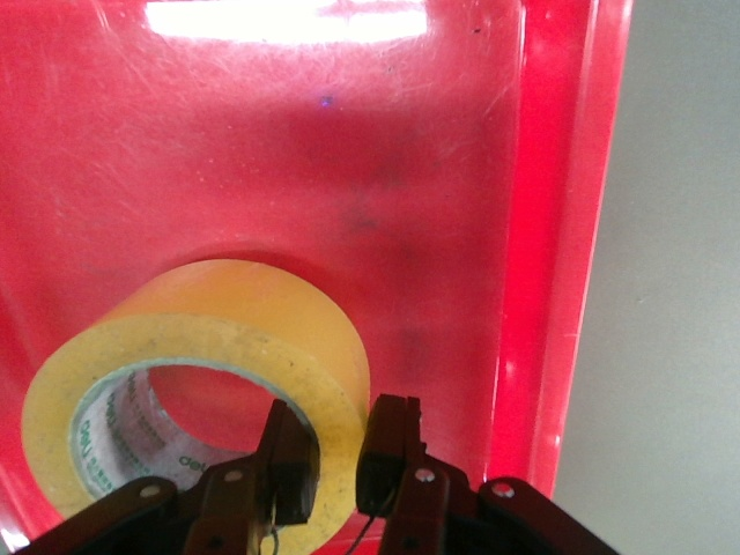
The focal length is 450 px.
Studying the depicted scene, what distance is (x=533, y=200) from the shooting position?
0.584ft

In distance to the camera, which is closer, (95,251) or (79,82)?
(79,82)

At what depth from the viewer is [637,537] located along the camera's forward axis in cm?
28.6

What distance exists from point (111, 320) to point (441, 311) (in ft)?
0.437

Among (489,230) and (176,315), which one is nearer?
(176,315)

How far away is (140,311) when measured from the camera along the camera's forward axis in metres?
0.123

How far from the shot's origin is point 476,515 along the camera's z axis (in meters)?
0.102

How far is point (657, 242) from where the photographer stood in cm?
20.3

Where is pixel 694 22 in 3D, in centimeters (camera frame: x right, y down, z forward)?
(12.1, -9.7, 16.7)

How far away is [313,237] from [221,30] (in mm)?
82

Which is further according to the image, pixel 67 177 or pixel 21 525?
pixel 21 525

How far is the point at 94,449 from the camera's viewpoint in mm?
146

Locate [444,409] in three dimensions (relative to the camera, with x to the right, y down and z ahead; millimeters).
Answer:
(37, 67, 229)

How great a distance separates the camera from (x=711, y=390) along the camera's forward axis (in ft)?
0.790

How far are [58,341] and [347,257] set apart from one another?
0.135 m

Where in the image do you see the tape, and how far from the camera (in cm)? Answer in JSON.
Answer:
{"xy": [231, 337], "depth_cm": 12.3}

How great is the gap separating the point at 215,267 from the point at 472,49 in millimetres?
122

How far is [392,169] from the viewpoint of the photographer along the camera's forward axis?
0.179 m
